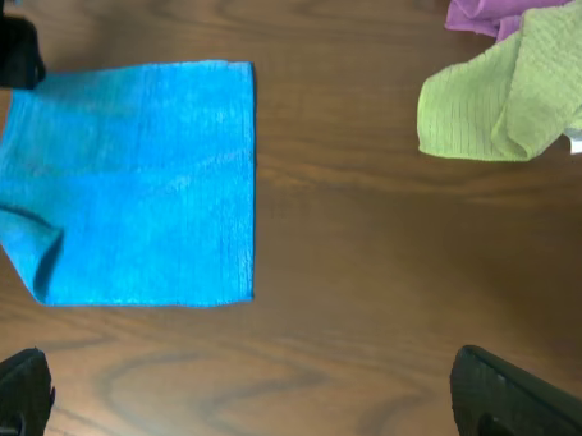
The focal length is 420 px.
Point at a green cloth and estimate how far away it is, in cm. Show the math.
Position in the image: (548, 83)
Edge pixels: (522, 27), (546, 146)
Size in the image = √((546 - 522)² + (146 - 27)²) = 121 px
Real size ≈ 11.6 cm
Distance = focal length × real size / size in the image = 420 × 11.6 / 121 = 40.3 cm
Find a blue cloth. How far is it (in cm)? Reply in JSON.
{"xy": [118, 202], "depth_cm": 44.4}
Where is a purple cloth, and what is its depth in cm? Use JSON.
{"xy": [494, 24], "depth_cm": 43.6}
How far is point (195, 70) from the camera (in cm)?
49.6
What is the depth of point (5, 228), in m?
0.433
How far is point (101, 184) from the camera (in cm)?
45.6
